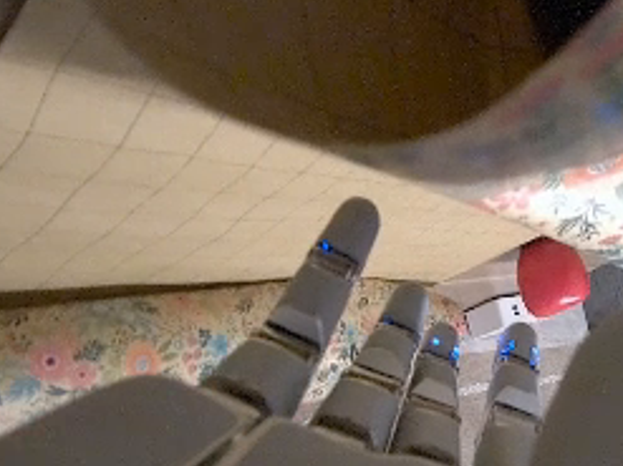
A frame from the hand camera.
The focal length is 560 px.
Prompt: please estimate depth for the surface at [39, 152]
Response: I'd say 234 millimeters.

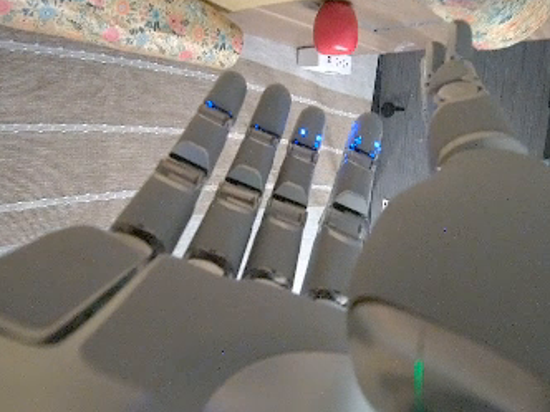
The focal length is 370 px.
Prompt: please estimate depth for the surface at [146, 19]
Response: I'd say 545 millimeters.

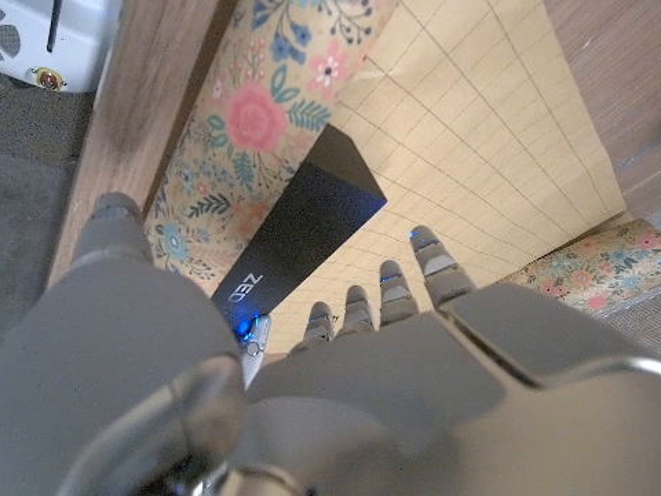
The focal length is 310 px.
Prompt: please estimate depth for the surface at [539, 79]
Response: I'd say 233 millimeters.

